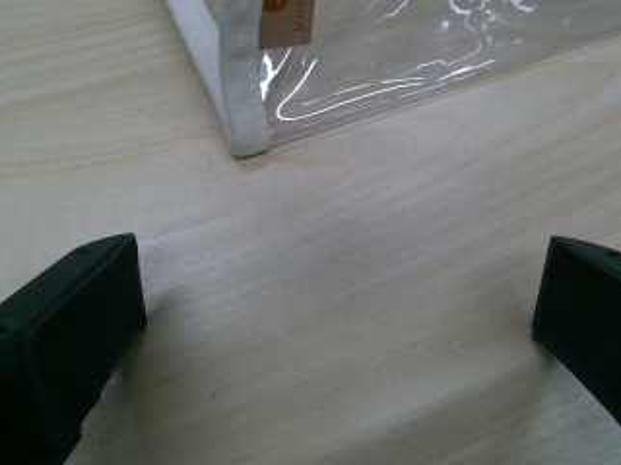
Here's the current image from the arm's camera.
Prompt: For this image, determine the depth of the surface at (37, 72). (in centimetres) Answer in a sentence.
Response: Along the camera's viewing axis, the surface at (37, 72) is 13.5 cm out.

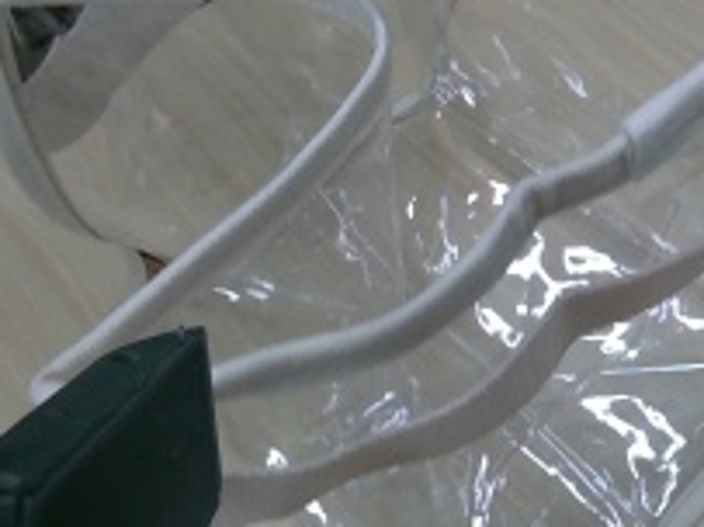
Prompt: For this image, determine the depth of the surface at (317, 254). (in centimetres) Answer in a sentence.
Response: Along the camera's viewing axis, the surface at (317, 254) is 37.4 cm out.

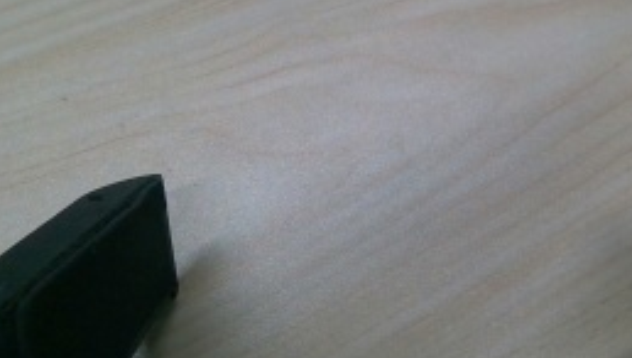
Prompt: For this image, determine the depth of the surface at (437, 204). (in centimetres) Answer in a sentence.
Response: Along the camera's viewing axis, the surface at (437, 204) is 10.6 cm out.

